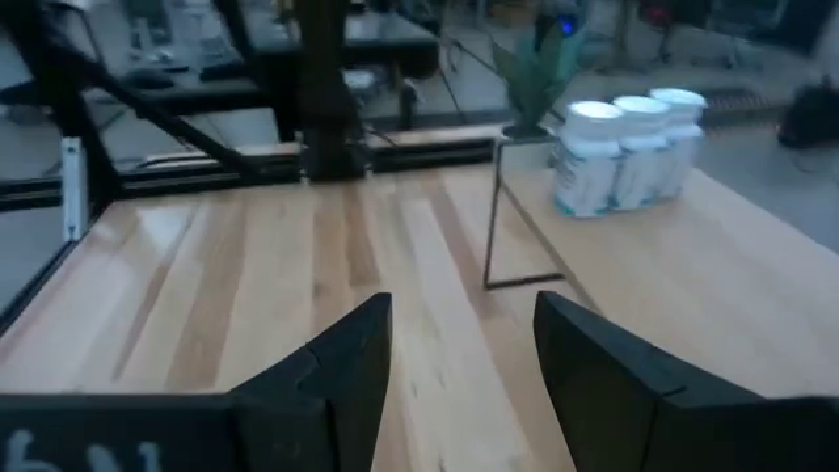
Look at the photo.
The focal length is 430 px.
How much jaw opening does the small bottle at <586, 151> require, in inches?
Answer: The small bottle at <586, 151>: about 1.8 inches.
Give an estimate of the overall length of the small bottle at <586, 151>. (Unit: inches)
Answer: 3.7 inches.
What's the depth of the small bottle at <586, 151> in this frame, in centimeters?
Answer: Around 32.2 centimeters.
